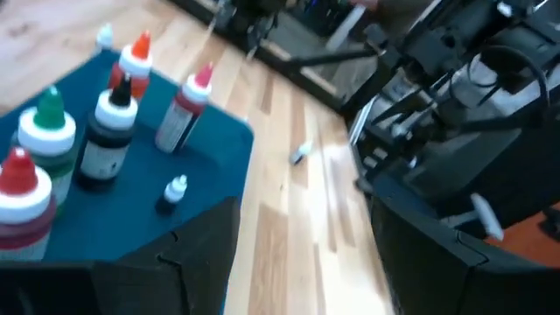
For a straight-on approach to the white cap at (115, 117), what lateral and vertical repositioning does the gripper need first? [meters] Round it.
Answer:
0.13 m left and 0.01 m up, roughly.
left or right of the gripper, the teal tray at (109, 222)?
Answer:
The answer is left.
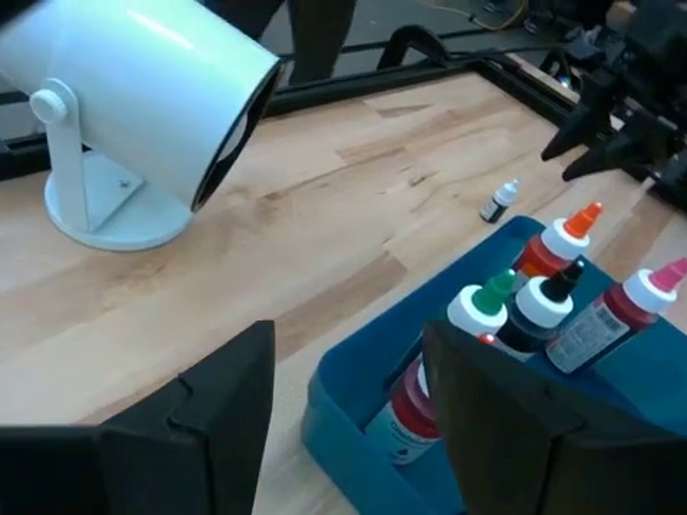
For a straight-on approach to the tray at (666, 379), what lateral and vertical repositioning does the gripper need first? [meters] Round it.
Answer:
0.25 m right and 0.14 m down, roughly.
